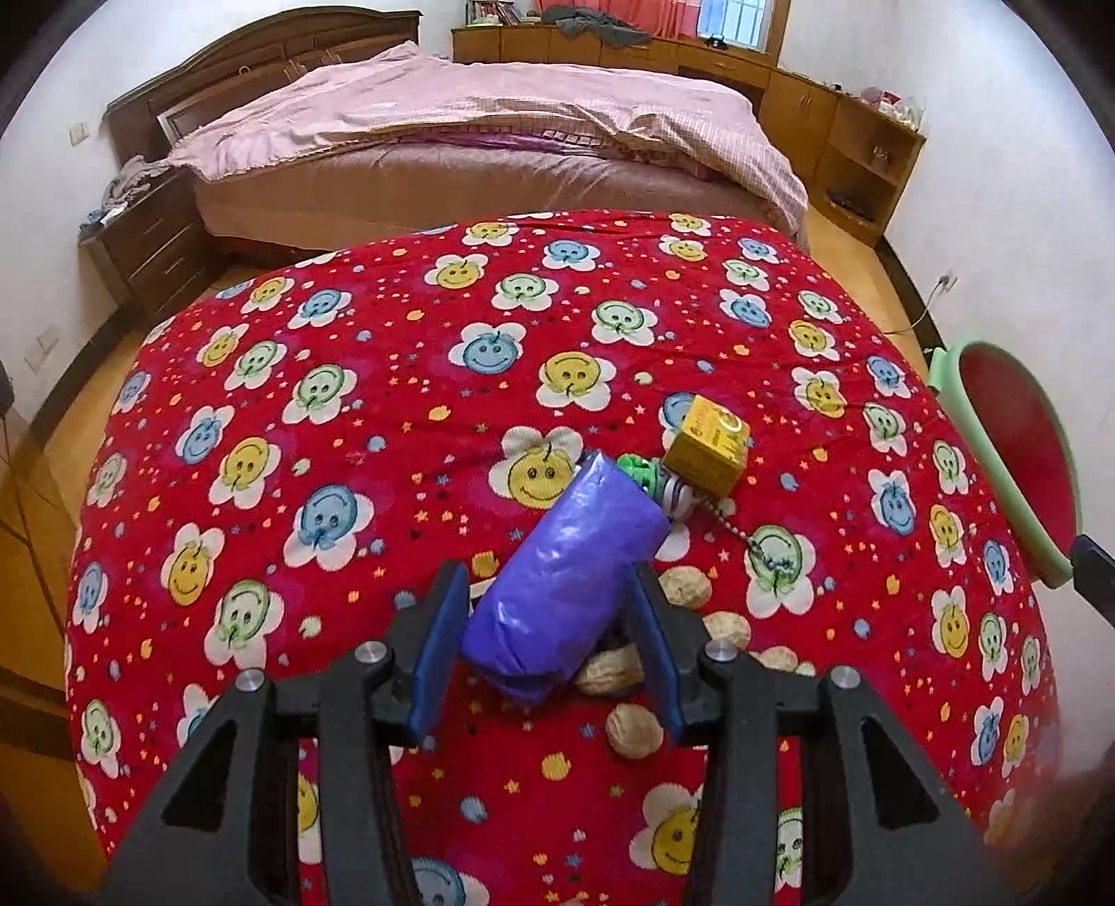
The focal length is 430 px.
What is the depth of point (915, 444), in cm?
18.7
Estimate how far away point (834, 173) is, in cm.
172.1
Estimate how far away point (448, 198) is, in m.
0.779
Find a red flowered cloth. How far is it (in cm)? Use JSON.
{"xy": [346, 423], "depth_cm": 17.7}
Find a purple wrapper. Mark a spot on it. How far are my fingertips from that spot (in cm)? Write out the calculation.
Where the fingertips would meet: at (552, 572), depth ≈ 13.1 cm
Purple wrapper: at (555, 596), depth ≈ 11.4 cm
Ahead = object depth − fingertip depth = 11.4 − 13.1 = -1.7 cm
Right of the fingertips ≈ 0.1 cm
Down from the fingertips ≈ 0.3 cm
Straight-line distance = √(ahead² + right² + down²) = √((-1.7)² + 0.1² + 0.3²) = 1.7 cm
